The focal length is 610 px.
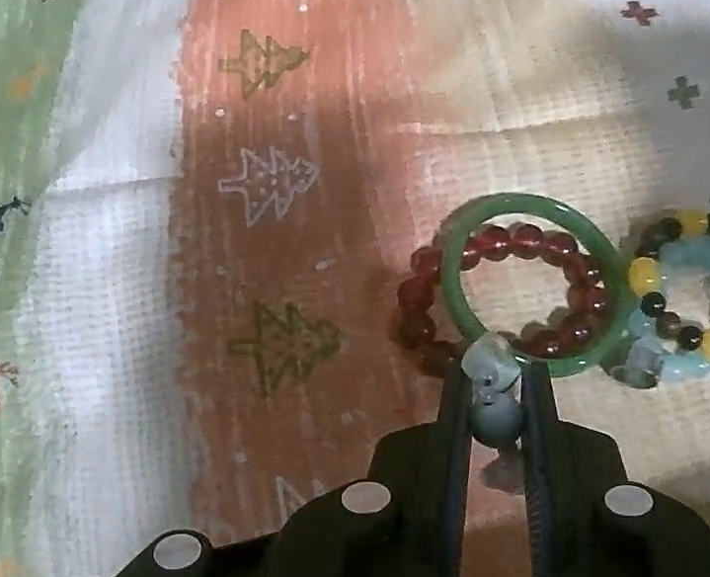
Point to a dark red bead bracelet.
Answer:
(420, 317)

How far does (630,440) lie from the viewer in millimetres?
195

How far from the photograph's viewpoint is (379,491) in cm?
8.1

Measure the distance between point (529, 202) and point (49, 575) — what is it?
0.24 m

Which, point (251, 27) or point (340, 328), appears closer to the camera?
point (340, 328)

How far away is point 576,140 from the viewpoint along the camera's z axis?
0.781ft

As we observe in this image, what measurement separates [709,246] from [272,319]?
175mm

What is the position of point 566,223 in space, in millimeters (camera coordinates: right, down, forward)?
(82, -25, 226)

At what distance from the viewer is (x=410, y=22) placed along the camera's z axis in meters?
0.27

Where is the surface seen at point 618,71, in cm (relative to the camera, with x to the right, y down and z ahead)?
(11.9, -10.0, 24.8)

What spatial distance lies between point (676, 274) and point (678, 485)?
0.08 metres

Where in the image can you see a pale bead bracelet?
[492, 411]

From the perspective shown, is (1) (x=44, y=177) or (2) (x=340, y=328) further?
(1) (x=44, y=177)

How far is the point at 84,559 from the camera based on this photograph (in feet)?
0.64

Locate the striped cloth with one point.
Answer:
(386, 1)

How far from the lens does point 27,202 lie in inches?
10.01

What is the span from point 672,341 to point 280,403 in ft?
0.47

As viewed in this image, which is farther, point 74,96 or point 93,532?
point 74,96

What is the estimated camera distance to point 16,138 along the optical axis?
0.885 ft

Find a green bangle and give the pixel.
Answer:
[529,283]

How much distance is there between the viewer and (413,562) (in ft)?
0.23
